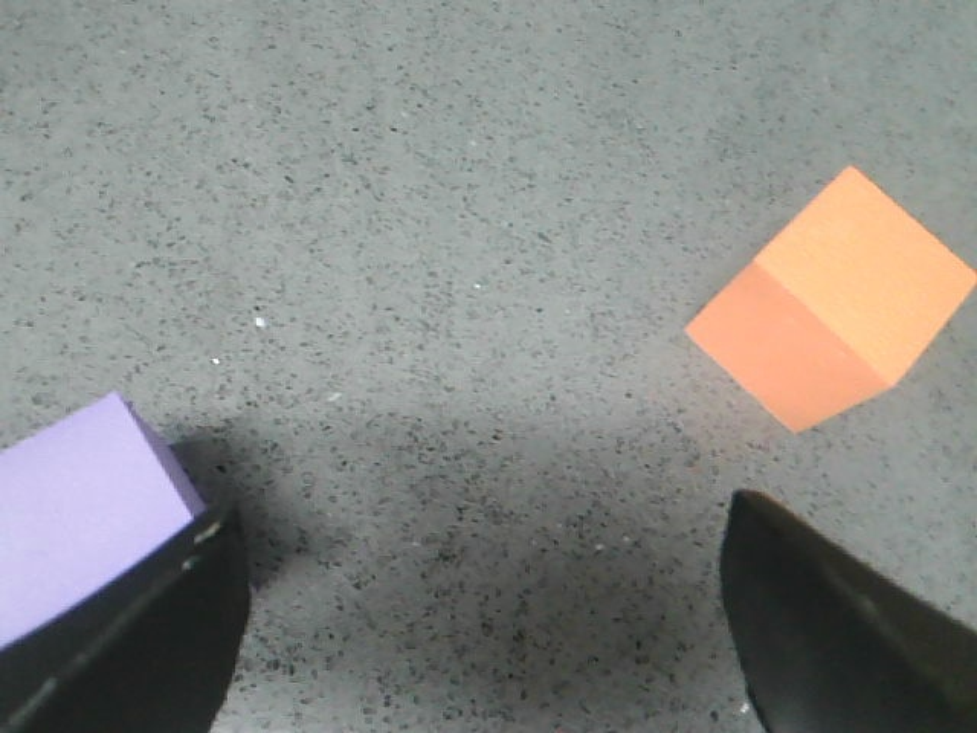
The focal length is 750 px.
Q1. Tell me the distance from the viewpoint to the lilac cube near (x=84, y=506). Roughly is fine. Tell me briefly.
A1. 192 mm, roughly.

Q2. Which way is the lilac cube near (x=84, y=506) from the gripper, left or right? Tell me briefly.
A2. Pretty sure it's left.

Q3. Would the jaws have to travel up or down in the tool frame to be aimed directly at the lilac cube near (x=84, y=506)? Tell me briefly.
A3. Go down.

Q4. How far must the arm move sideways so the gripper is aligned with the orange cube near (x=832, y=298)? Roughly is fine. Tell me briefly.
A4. Looks like 111 mm to the right.

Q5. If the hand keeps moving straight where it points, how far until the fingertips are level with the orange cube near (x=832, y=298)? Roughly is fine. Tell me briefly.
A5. 142 mm or so.

